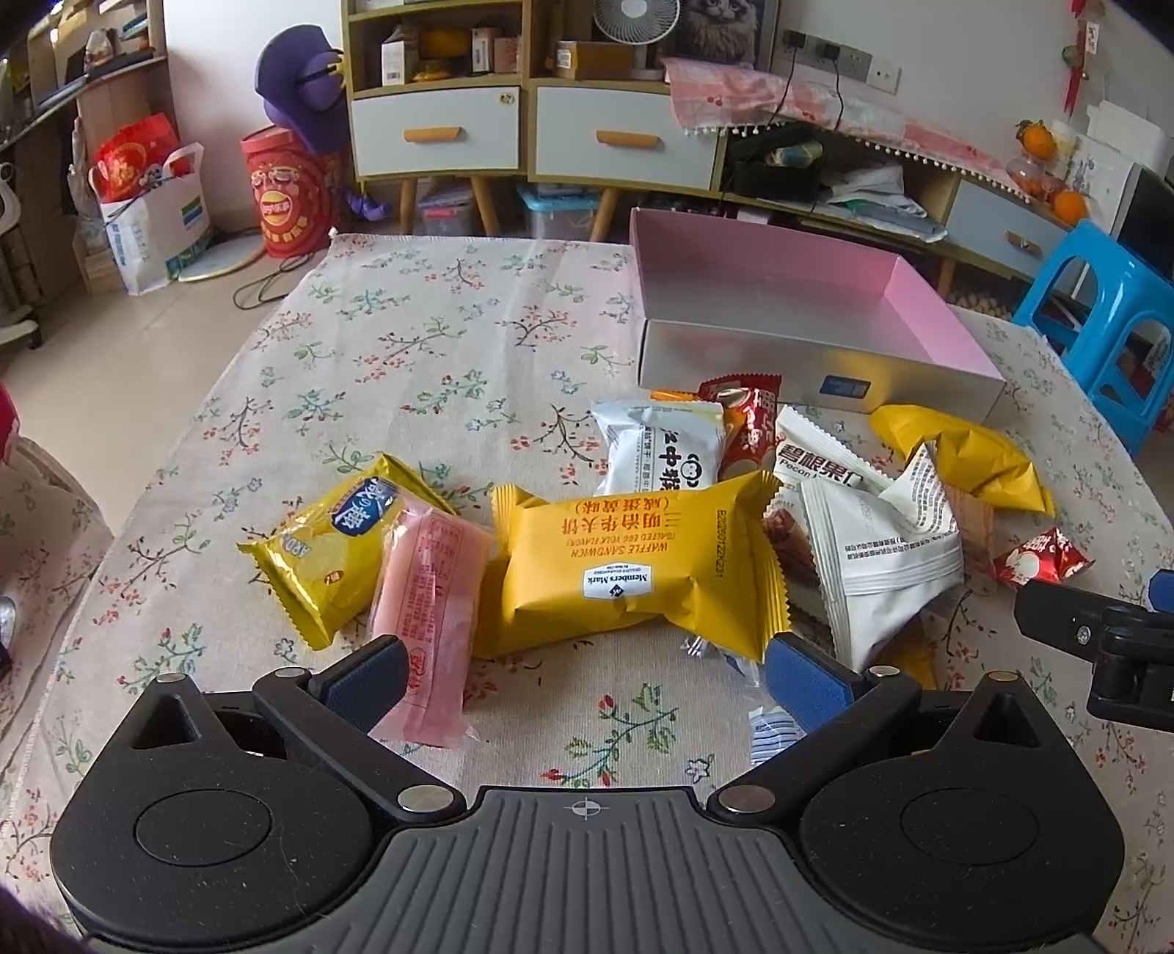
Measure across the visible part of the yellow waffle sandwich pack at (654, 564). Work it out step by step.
Actual size: about 10.8 cm
Edges: (490, 563), (778, 566)
Size in pixels = sqrt((778 - 490)^2 + (566 - 563)^2) = 288 px
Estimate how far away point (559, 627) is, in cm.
19.9
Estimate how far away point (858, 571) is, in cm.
18.2
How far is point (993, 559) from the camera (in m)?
0.236
